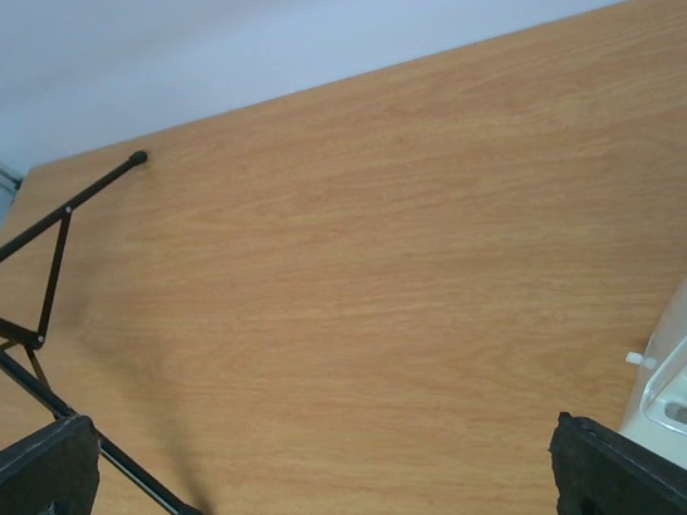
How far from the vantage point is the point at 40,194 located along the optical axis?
2.582ft

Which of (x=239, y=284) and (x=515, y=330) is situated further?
(x=239, y=284)

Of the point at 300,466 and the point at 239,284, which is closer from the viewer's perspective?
the point at 300,466

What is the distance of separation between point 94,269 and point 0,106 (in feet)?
1.061

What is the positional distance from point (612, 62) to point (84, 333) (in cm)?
62.9

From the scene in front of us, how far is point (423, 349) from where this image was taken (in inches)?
15.73

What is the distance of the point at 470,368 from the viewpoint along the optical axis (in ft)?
1.239

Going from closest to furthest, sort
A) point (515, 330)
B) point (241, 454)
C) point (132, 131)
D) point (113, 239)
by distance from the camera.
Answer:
point (515, 330) < point (241, 454) < point (113, 239) < point (132, 131)

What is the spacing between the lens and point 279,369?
444mm

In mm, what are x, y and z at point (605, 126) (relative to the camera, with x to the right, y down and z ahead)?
(224, -112, 432)

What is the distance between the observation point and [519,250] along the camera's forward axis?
1.340 feet

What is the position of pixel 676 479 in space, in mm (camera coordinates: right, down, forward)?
(45, 30, 67)

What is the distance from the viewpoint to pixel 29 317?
2.093 ft

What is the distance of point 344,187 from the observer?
0.520m

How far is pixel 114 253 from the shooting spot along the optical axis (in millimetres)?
628

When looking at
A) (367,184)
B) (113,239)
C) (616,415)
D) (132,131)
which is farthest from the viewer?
(132,131)

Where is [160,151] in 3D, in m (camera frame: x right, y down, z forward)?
(-0.263, -0.152, 0.698)

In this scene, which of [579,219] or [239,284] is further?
[239,284]

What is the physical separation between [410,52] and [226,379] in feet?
1.339

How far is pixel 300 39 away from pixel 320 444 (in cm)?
43.6

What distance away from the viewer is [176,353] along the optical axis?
0.503 meters

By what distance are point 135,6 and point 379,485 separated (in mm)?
554

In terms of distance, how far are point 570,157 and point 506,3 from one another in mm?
187
